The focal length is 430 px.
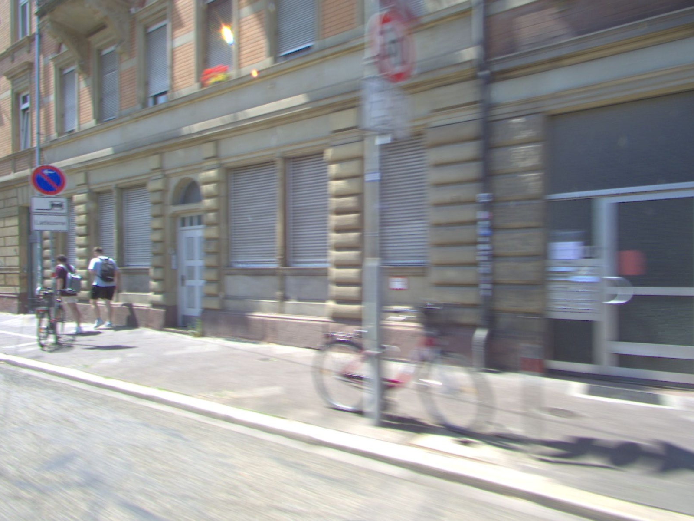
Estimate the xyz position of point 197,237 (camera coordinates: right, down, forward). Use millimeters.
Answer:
(-3394, -503, 9744)

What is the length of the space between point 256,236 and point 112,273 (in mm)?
4070

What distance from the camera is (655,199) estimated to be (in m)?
5.05

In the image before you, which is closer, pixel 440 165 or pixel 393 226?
pixel 440 165

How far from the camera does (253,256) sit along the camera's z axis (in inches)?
341

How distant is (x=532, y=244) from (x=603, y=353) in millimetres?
1570

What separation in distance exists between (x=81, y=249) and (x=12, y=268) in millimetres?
4728

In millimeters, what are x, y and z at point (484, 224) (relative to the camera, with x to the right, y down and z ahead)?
(1893, -478, 5828)

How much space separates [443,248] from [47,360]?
6.49 metres

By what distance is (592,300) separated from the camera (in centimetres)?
549

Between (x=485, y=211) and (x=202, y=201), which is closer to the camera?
(x=485, y=211)

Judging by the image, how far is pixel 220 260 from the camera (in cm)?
882

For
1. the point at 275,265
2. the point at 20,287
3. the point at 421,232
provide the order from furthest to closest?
the point at 20,287 → the point at 275,265 → the point at 421,232

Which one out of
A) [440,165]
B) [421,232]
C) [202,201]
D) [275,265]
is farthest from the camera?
[202,201]

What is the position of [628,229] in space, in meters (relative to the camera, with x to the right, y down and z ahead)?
(3.44, -0.36, 5.17)

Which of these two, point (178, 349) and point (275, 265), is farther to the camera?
point (275, 265)

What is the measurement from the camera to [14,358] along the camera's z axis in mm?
7240

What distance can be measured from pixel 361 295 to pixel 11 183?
44.3ft

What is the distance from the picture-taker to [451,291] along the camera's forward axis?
20.0ft

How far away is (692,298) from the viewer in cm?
483

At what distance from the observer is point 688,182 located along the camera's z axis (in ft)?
15.8

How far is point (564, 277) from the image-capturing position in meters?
5.57

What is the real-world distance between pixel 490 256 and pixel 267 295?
4.29m
